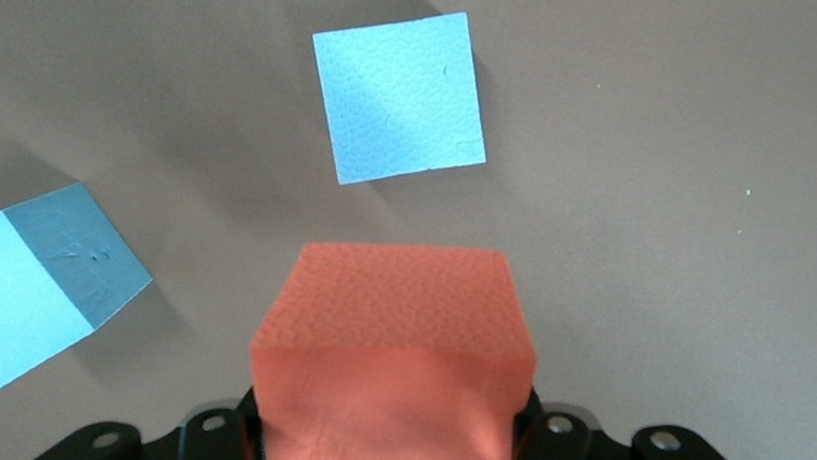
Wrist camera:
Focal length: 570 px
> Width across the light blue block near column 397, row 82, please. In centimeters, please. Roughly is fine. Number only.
6
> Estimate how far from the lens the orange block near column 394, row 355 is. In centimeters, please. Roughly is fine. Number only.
11
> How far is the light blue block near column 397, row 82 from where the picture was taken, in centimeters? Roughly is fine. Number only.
22
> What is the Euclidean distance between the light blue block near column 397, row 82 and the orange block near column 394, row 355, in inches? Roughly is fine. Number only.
5
